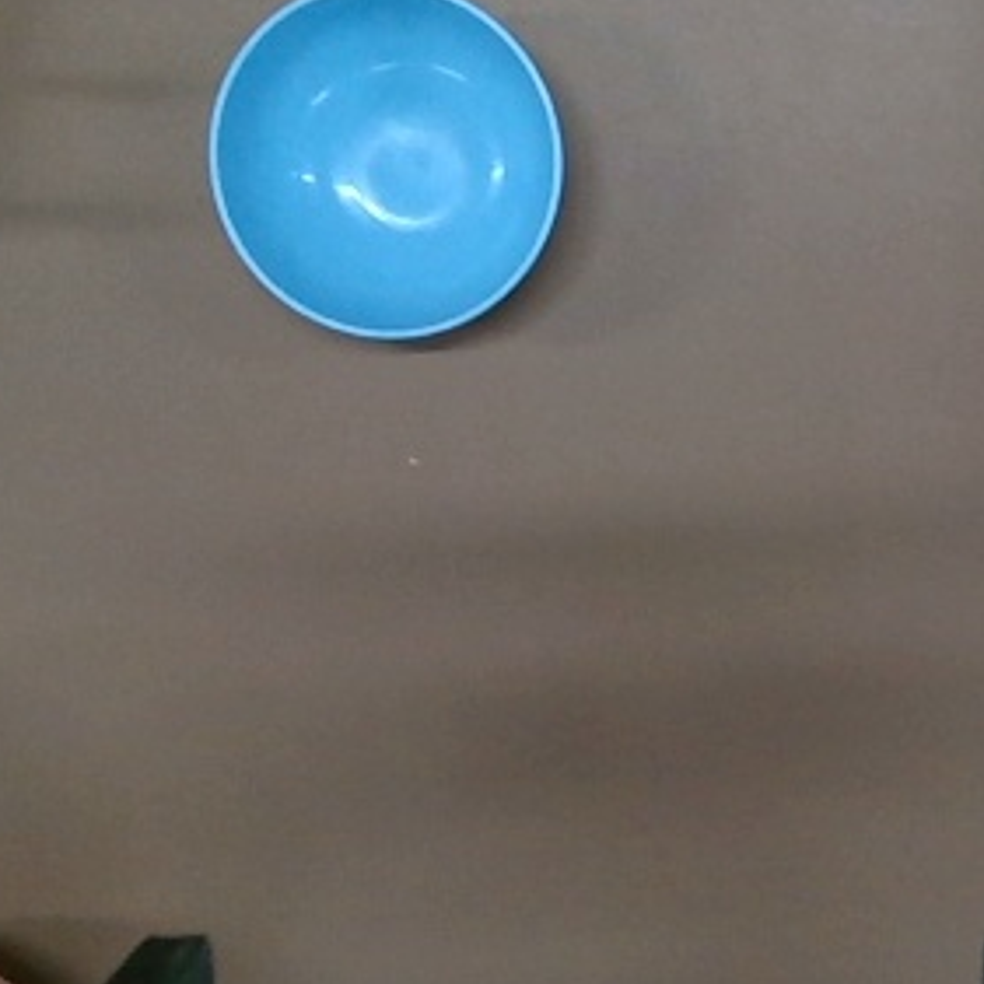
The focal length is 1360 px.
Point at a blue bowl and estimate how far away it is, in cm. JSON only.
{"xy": [383, 127], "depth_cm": 54.5}
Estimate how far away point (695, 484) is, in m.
0.585
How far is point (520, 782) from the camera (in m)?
0.609
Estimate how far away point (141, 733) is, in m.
0.606
